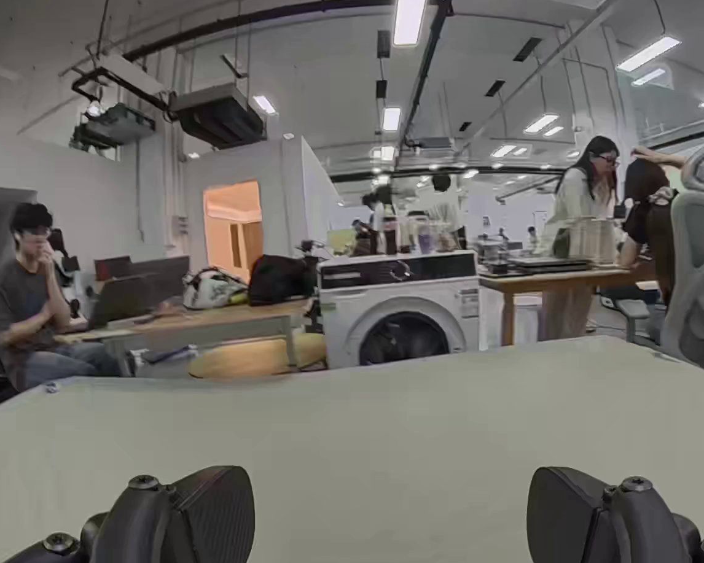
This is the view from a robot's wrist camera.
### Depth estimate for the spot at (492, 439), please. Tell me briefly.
It's about 0.48 metres away.

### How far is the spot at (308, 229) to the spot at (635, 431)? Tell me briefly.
5.98 metres

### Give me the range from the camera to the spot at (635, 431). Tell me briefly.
The camera is 0.39 metres from the spot at (635, 431).

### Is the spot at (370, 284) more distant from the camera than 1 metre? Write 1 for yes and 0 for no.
1

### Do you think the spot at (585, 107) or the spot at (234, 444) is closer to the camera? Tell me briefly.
The spot at (234, 444) is closest.

